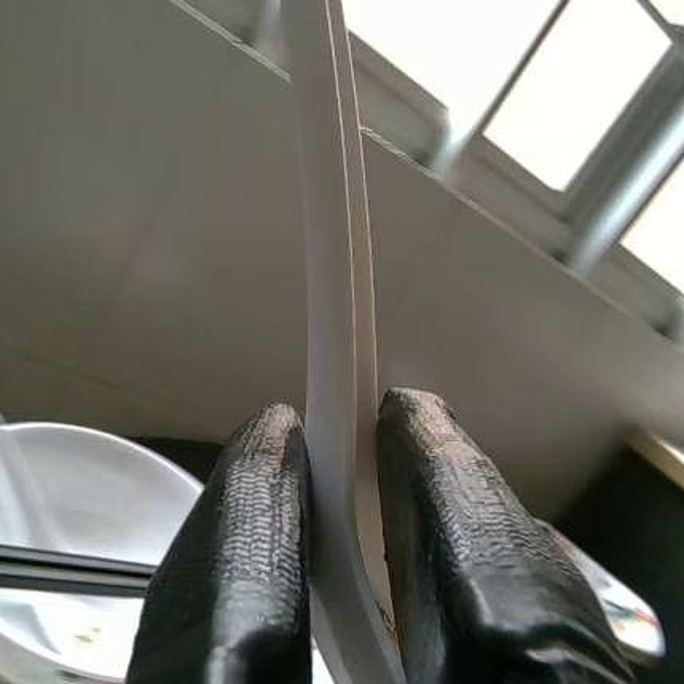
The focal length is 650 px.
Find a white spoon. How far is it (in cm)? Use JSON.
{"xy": [335, 239], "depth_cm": 9.0}
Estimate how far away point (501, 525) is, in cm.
6.3
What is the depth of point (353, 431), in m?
0.088
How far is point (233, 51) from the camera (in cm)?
36.5
